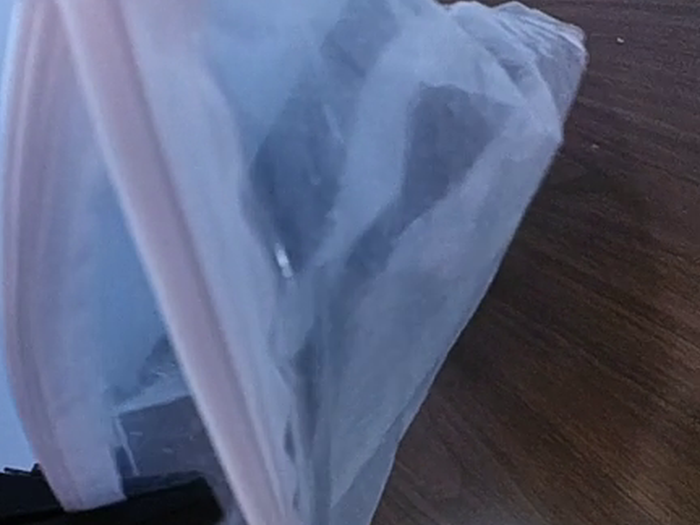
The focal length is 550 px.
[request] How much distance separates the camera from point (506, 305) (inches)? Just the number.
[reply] 12.8
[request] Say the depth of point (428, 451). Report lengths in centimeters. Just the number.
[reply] 32.3
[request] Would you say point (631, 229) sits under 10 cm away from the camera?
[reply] nope
